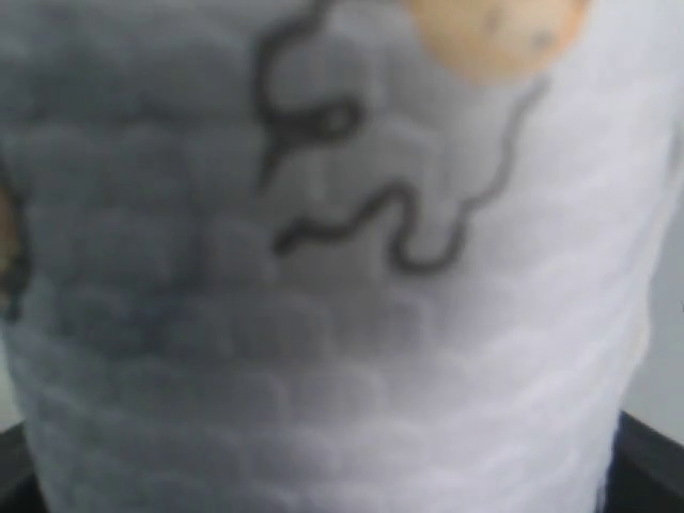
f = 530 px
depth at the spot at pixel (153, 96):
5 centimetres.
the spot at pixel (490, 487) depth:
6 centimetres.
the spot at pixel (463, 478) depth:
6 centimetres.
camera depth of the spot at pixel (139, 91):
5 centimetres.
